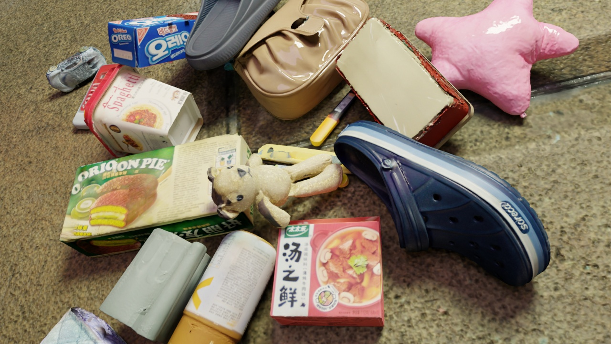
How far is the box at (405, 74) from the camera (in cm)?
53.3
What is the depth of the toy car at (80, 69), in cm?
77.6
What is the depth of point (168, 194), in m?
0.539
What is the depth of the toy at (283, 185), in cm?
50.0
